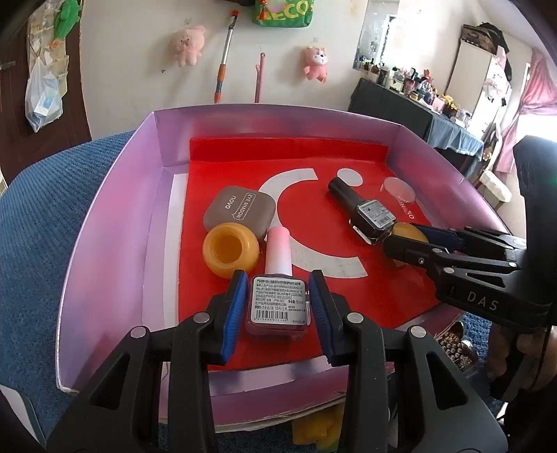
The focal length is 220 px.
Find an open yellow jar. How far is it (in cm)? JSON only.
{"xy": [229, 252], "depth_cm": 12.9}
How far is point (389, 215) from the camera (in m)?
0.174
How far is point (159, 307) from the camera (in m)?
0.114
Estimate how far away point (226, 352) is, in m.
0.067
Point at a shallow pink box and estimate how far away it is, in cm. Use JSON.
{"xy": [115, 223], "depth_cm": 9.7}
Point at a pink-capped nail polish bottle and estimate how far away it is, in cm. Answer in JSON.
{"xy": [278, 299], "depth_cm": 10.7}
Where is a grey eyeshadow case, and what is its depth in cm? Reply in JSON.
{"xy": [240, 210], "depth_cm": 15.6}
